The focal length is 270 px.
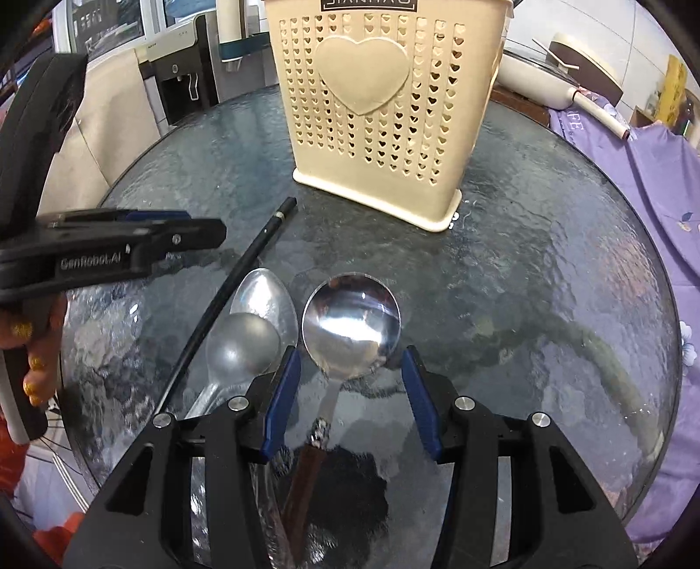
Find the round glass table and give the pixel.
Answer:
(547,285)

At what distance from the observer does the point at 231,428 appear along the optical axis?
0.062 metres

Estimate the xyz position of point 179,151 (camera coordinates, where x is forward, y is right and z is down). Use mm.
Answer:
(274, -225, -173)

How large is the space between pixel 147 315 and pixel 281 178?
156 millimetres

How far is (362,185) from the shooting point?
18.4cm

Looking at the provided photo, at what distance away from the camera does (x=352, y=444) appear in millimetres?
107

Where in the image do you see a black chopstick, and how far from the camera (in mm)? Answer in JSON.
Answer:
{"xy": [245, 272], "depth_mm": 159}

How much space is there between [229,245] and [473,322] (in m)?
0.165

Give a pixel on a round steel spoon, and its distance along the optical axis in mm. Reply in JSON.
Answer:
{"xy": [352, 324], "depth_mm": 119}

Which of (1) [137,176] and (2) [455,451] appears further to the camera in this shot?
(1) [137,176]

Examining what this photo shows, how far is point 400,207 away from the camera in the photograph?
182mm

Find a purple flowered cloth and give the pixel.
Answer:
(648, 175)

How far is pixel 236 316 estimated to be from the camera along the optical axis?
0.423 feet

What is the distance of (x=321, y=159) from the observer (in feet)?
0.604

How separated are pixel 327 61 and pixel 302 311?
0.146m

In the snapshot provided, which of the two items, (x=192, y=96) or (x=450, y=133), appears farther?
(x=192, y=96)

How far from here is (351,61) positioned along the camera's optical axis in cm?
10.9

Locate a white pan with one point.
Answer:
[547,75]

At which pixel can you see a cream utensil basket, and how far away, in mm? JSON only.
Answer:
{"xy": [385, 110], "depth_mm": 129}

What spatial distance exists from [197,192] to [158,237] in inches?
5.68

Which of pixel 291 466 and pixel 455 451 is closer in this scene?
pixel 455 451

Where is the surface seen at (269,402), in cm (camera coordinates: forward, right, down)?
(7.7, -2.5, 3.8)

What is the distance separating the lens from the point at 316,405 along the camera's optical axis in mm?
117
